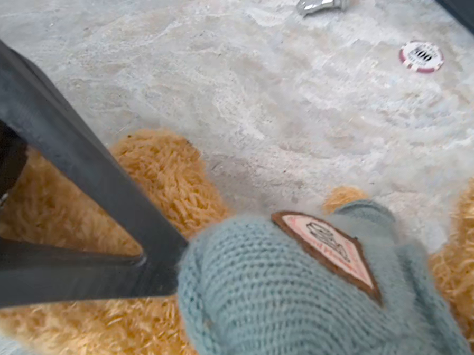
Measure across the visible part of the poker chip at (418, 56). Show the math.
Physical size ≈ 4.1 cm
Endpoints: (398, 54), (443, 59)
Size in pixels = √((443 - 398)² + (59 - 54)²) = 45 px
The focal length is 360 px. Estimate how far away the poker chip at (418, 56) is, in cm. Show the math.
Depth = focal length × physical size / size in pixels = 360 × 4.1 / 45 = 32.8 cm
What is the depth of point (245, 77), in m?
0.322
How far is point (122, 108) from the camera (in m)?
0.302
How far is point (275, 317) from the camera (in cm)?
8.2
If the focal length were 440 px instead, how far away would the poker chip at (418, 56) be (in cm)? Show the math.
Depth = focal length × physical size / size in pixels = 440 × 4.1 / 45 = 40.1 cm
